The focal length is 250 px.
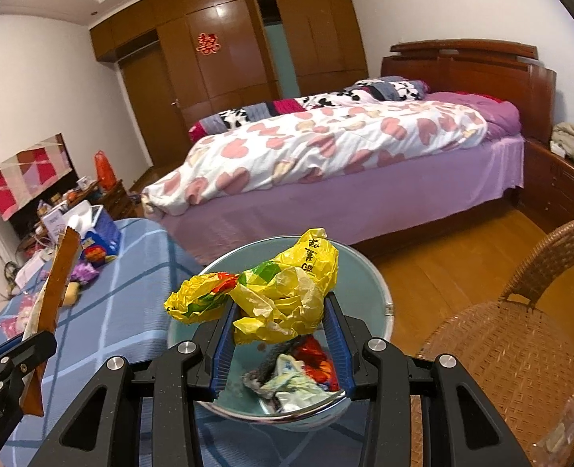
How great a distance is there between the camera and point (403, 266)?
99.2 centimetres

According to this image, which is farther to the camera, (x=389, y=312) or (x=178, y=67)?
(x=178, y=67)

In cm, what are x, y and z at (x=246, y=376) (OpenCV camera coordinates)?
(-6.1, 21.9, 32.8)

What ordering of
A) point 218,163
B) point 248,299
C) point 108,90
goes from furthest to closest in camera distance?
1. point 108,90
2. point 218,163
3. point 248,299

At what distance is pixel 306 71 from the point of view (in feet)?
9.39

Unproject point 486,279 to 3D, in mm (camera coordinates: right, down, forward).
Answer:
(872, 194, 795)

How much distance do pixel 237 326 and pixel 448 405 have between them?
0.09 metres

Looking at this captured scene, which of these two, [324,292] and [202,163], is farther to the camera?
[202,163]

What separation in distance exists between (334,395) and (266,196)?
70.3cm

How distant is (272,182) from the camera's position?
30.44 inches

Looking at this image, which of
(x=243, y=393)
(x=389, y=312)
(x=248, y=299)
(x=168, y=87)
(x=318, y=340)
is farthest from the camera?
(x=168, y=87)

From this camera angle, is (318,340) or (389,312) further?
(318,340)

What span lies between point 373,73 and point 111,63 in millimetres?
4047

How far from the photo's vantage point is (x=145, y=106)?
3073 millimetres

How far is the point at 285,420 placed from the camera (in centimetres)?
13.5

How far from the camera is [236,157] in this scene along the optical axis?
77.2 centimetres

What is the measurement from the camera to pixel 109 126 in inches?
96.54

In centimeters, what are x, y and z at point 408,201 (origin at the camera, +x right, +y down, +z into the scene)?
(48.6, -13.0, 89.4)

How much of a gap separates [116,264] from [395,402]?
40.8 cm

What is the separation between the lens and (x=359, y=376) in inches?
2.58

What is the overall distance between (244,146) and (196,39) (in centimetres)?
285.3

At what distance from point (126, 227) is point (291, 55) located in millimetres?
3327

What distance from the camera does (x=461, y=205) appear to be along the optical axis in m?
0.97
